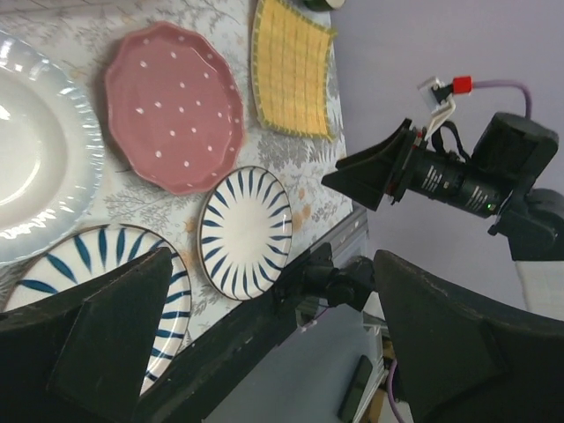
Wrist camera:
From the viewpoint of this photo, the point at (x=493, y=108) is 0.63 metres away.
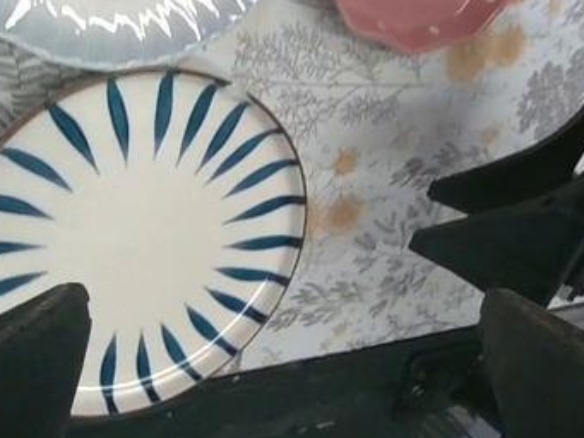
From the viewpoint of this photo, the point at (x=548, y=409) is 0.11 metres away.
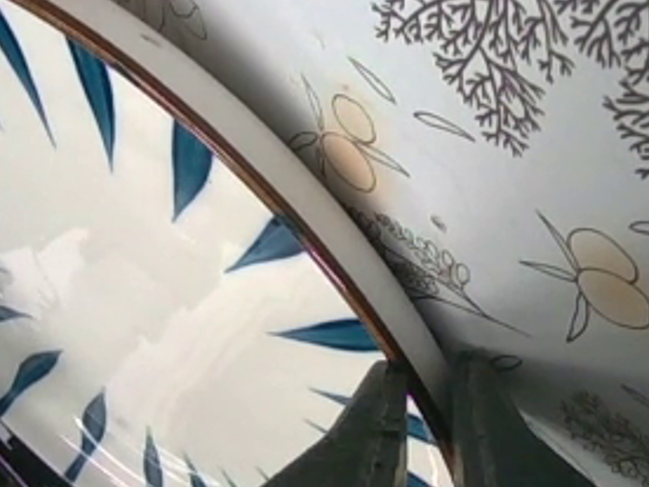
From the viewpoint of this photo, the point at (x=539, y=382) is 0.13 metres away.
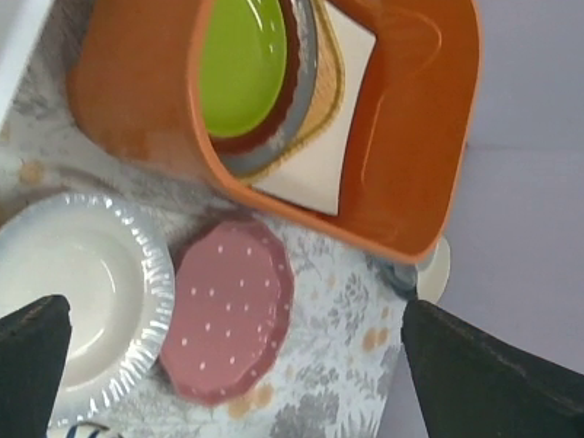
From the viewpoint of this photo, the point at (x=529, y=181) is 0.98 metres away.
